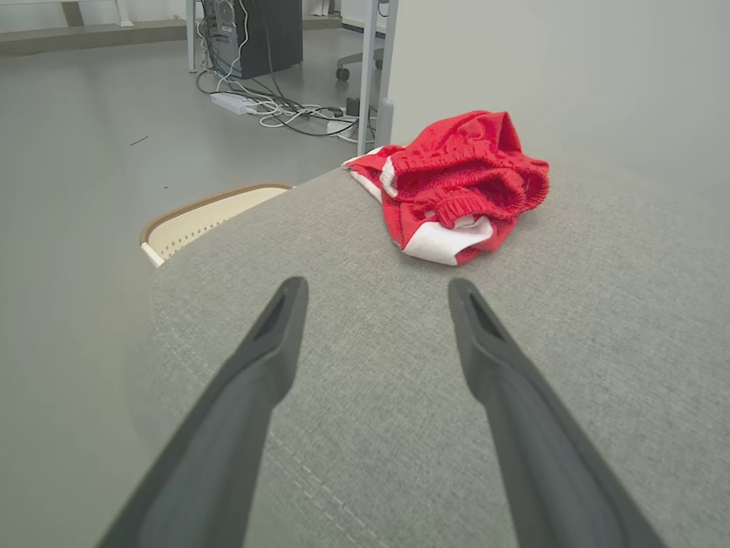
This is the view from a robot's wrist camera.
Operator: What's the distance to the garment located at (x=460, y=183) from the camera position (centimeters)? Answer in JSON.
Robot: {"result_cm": 25.6}
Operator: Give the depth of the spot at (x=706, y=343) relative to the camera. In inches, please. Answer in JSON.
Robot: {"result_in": 7.8}
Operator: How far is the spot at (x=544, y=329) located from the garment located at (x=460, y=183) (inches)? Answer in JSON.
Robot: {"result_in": 4.4}
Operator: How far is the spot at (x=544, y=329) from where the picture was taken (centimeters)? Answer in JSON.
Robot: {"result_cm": 20.7}
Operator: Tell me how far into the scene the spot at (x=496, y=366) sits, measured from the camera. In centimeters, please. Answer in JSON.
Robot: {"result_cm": 7.5}
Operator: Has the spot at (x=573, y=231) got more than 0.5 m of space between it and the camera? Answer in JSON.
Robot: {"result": false}
